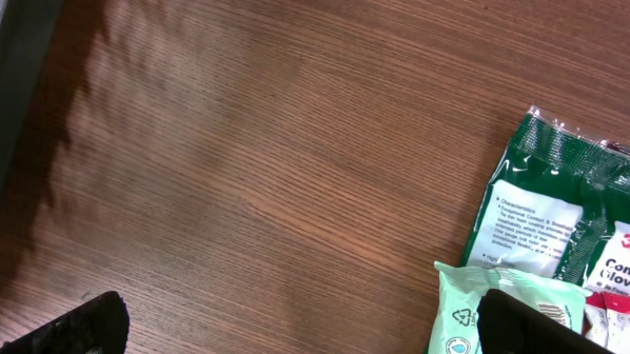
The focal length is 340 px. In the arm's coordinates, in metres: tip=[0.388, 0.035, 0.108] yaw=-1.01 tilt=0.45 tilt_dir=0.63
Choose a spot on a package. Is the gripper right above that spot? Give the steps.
Package: pixel (553, 296)
Where the gripper would land: (309, 243)
Gap right in the picture ≈ 0.137 m
Gap up in the picture ≈ -0.025 m
Picture right, in the arm's axes = (cos(yaw), sin(yaw)) = (cos(-1.01), sin(-1.01)) = (0.532, -0.847)
Picture up, in the arm's axes = (-sin(yaw), cos(yaw)) = (0.847, 0.532)
Move = gap right × picture right + gap up × picture up = 0.137 × (0.532, -0.847) + (-0.025) × (0.847, 0.532) = (0.052, -0.129) m
Goal = tip + move = (0.388, 0.035) + (0.052, -0.129) = (0.440, -0.094) m
Length of the move = √(0.052² + (-0.129)²) = 0.139 m
Lined up (within 0.02 m)? 0.139 ≥ 0.02, so no
